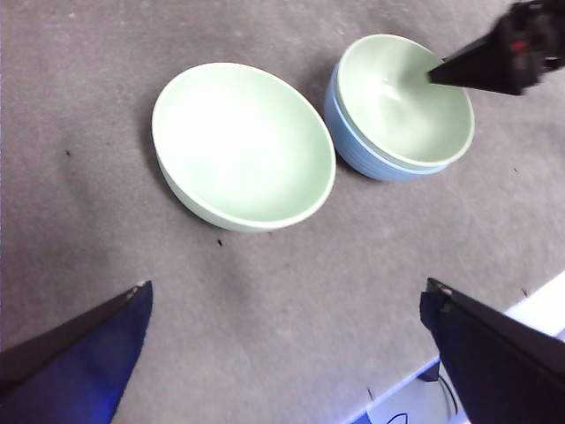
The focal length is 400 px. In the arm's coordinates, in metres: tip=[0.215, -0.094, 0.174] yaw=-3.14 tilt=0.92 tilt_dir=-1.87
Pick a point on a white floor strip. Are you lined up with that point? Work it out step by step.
White floor strip: at (538, 313)
Spot straight below the gripper: (197, 376)
Offset right in the picture ≈ 0.366 m
Offset up in the picture ≈ 0.082 m
Picture right, in the arm's axes = (cos(yaw), sin(yaw)) = (cos(-3.14), sin(-3.14)) = (-1.000, -0.002)
Picture up, in the arm's axes = (-sin(yaw), cos(yaw)) = (0.002, -1.000)
Move = offset right * picture right + offset up * picture up = 0.366 * (-1.000, -0.002) + 0.082 * (0.002, -1.000) = (-0.366, -0.083) m
New position = tip + move = (0.215, -0.094) + (-0.366, -0.083) = (-0.151, -0.177) m
Distance to move = sqrt((-0.366)^2 + (-0.083)^2) = 0.375 m
Lined up (within 0.02 m)? 0.375 >= 0.02, so no
